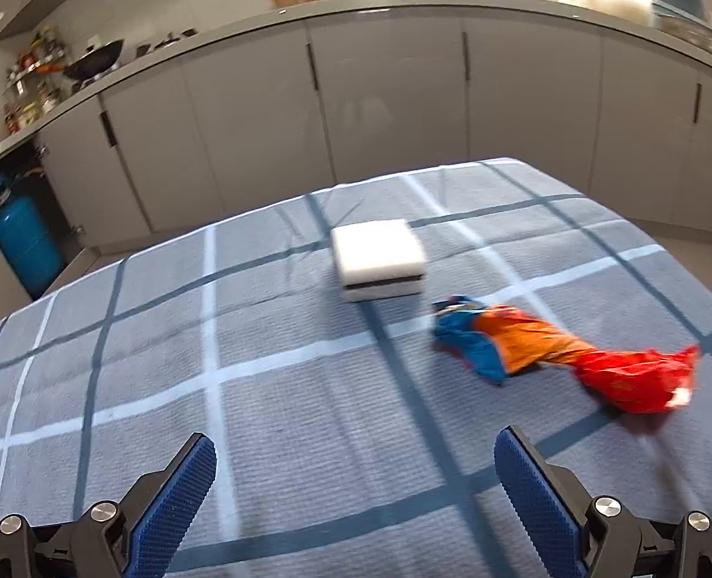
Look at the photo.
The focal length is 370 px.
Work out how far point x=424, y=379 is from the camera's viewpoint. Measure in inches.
Close to 7.6in.

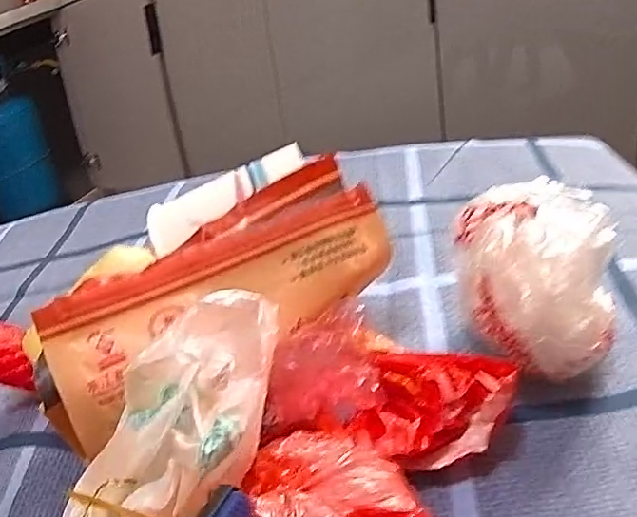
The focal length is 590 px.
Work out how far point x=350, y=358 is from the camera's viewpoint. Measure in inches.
Close to 8.3in.

